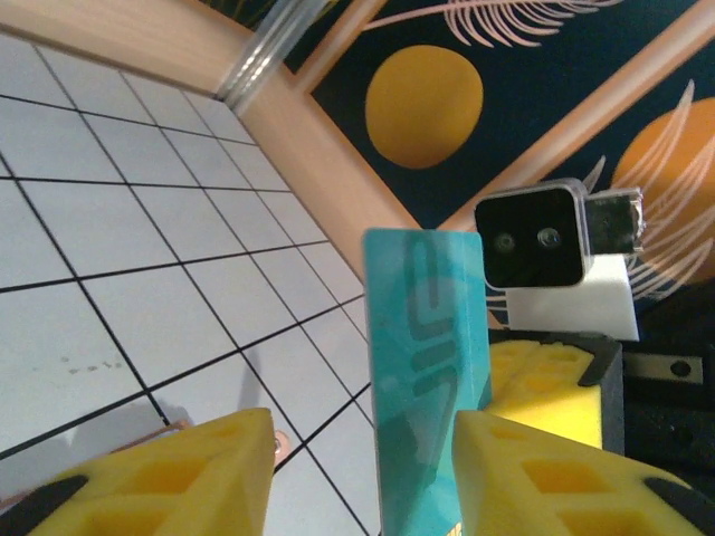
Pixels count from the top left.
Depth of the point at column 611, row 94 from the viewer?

In this image, the depth of the point at column 611, row 94 is roughly 0.553 meters.

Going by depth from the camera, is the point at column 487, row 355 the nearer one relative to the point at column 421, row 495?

no

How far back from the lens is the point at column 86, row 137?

From the lens, the point at column 86, row 137 is about 0.431 meters away.

